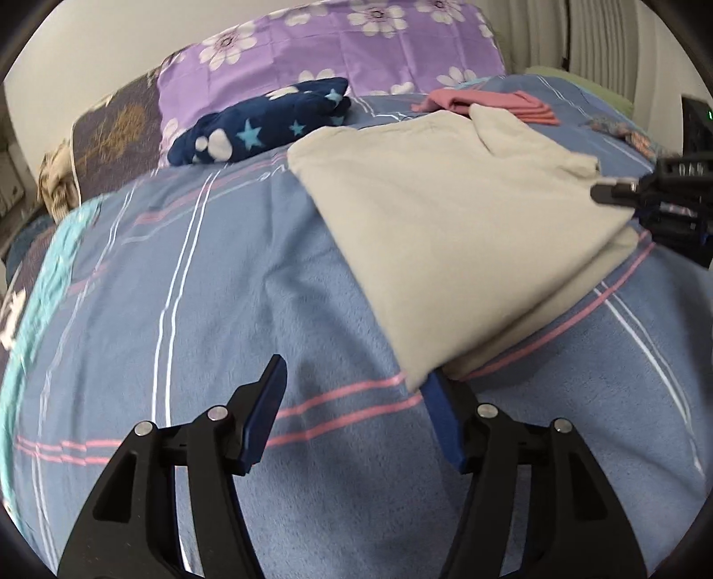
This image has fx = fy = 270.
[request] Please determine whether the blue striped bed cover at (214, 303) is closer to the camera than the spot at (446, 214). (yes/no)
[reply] No
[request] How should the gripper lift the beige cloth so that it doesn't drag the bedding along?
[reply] Pinch just the edge of the beige cloth and lift it slowly, keeping clear of the sheet underneath.
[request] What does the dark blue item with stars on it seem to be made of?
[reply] Soft fabric
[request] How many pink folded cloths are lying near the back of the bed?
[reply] There is one pink folded cloth near the back of the bed.
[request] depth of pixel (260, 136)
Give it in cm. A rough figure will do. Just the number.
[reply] 40
